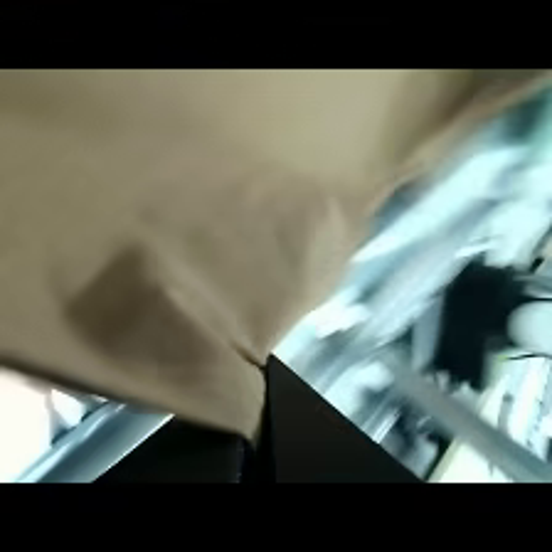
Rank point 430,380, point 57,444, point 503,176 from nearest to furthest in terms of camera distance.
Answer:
1. point 57,444
2. point 430,380
3. point 503,176

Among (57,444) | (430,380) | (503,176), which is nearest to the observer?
(57,444)

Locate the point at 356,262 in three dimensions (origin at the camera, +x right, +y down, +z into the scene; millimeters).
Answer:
(84, -20, 506)

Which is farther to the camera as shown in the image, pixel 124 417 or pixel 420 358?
pixel 420 358

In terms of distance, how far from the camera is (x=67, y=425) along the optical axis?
0.30 meters

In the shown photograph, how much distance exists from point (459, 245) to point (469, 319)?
3.90 inches

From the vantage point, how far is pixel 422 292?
2.075 ft

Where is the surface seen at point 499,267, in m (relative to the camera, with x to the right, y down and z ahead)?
(0.268, -0.020, 0.656)

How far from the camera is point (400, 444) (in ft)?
2.35

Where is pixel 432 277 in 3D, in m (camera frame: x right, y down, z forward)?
(0.192, -0.009, 0.648)

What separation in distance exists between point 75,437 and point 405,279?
1.286ft

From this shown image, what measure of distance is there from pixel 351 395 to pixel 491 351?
0.574 feet

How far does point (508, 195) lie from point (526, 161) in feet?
0.18

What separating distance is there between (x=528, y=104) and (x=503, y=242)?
21.7 centimetres

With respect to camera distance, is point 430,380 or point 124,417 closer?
point 124,417

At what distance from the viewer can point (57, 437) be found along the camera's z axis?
30.1 cm

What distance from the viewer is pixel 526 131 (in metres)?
0.71

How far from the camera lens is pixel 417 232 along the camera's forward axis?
59.2 centimetres

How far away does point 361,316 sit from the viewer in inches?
21.44

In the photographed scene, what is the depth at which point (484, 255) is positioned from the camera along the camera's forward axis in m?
0.76

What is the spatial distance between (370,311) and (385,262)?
48 mm

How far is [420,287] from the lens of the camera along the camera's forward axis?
63.0cm
